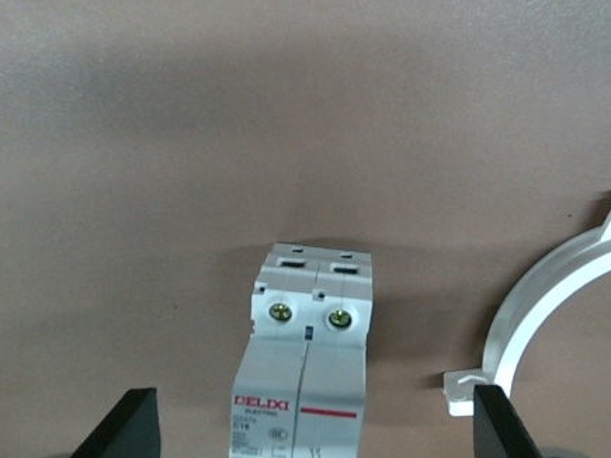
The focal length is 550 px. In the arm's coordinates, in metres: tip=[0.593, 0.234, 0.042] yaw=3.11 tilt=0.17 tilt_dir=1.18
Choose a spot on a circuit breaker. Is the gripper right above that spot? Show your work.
Circuit breaker: at (305, 408)
Going straight down, the gripper lands at: (315, 396)
Gap right in the picture ≈ -0.001 m
Gap up in the picture ≈ 0.007 m, ignoring height (the point only appears below the landing spot because of the viewpoint)
Picture right, in the arm's axes = (cos(yaw), sin(yaw)) = (cos(3.11), sin(3.11)) = (-1.000, 0.032)
Picture up, in the arm's axes = (-sin(yaw), cos(yaw)) = (-0.032, -1.000)
Move = gap right * picture right + gap up * picture up = -0.001 * (-1.000, 0.032) + 0.007 * (-0.032, -1.000) = (0.001, -0.007) m
Target = tip + move = (0.593, 0.234) + (0.001, -0.007) = (0.594, 0.227) m
Length of the move = sqrt(0.001^2 + (-0.007)^2) = 0.007 m
Lined up (within 0.02 m)? 0.007 < 0.02, so yes
